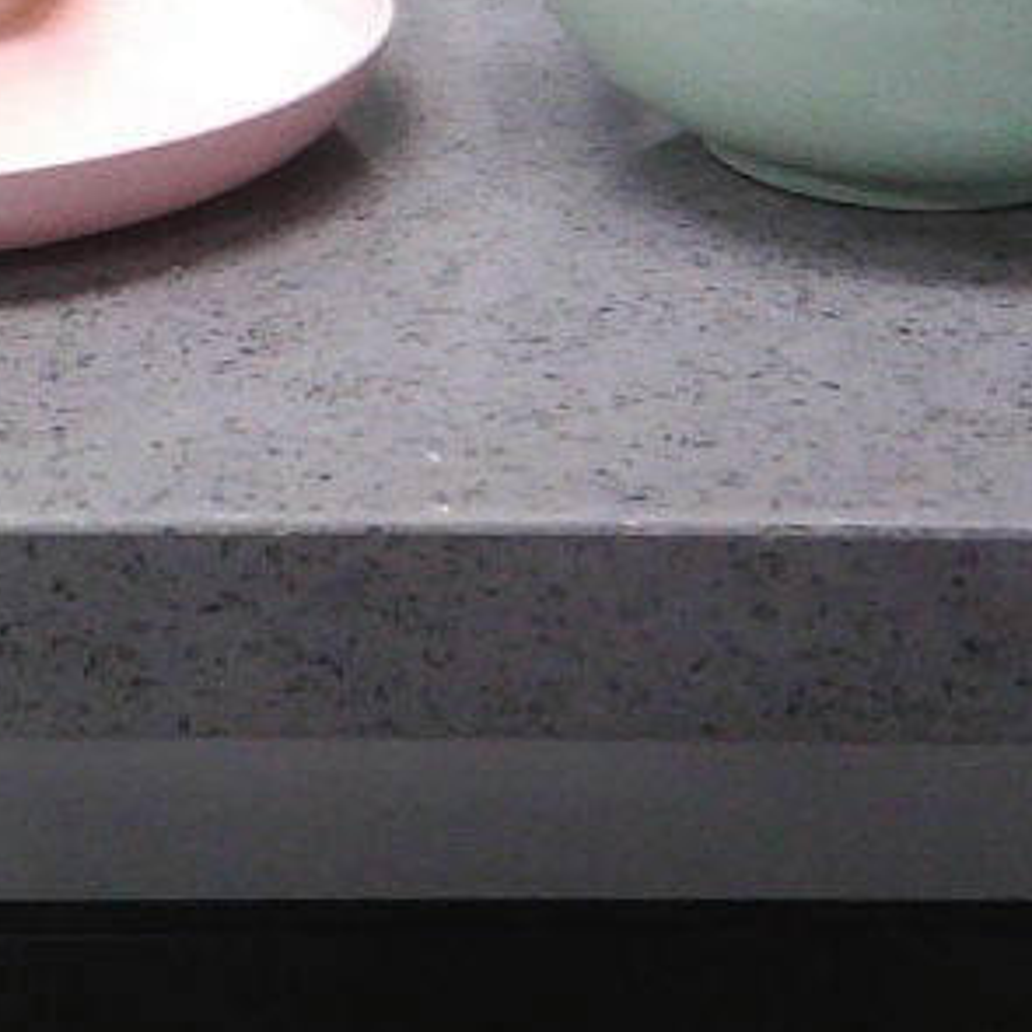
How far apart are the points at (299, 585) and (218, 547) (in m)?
0.013
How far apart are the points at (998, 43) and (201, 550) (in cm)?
15.6
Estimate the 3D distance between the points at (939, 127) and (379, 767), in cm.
14.8
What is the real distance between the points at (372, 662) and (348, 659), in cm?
0.4
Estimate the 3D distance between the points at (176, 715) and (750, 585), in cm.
8.9
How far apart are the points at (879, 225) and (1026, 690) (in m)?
0.116
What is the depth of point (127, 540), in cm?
25.2
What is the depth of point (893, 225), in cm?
35.1
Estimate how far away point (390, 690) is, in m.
0.261
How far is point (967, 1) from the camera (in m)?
0.286
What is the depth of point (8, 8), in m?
0.466
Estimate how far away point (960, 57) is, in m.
0.293
